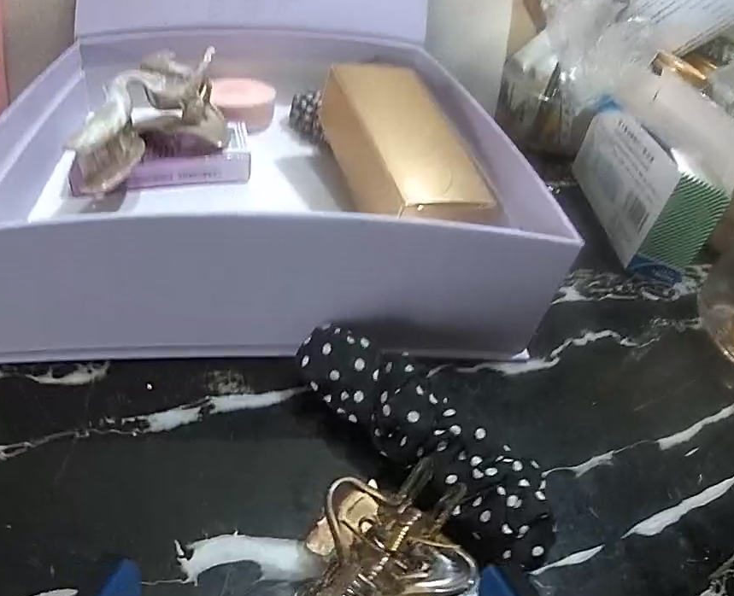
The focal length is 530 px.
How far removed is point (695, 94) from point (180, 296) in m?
0.305

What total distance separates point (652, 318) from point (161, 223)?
0.244 m

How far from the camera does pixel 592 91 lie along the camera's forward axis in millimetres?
308

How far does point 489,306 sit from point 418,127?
9.6cm

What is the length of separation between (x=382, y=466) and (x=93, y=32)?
313 mm

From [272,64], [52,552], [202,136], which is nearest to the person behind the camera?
[52,552]

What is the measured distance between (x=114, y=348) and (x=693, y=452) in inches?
9.40

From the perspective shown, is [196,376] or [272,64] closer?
[196,376]

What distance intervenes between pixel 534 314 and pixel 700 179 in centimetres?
15.0

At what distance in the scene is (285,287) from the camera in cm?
16.2

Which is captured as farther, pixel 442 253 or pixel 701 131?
pixel 701 131

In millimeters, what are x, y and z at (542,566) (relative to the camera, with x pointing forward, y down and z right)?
(142, 81, 58)

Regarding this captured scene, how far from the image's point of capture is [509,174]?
0.222 metres

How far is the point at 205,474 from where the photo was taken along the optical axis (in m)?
0.144

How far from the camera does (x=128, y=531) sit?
0.125 meters

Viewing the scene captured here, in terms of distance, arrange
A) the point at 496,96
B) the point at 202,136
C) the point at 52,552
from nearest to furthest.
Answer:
the point at 52,552
the point at 202,136
the point at 496,96

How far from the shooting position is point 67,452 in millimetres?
139

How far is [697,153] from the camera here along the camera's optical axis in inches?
10.28

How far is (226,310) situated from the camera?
0.539ft

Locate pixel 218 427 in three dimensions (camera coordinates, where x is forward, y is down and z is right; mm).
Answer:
(157, 40, -47)

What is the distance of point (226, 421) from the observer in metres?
0.159

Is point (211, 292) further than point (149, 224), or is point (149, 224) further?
point (211, 292)

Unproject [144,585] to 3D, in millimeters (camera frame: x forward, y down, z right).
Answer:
(115, 75, -59)
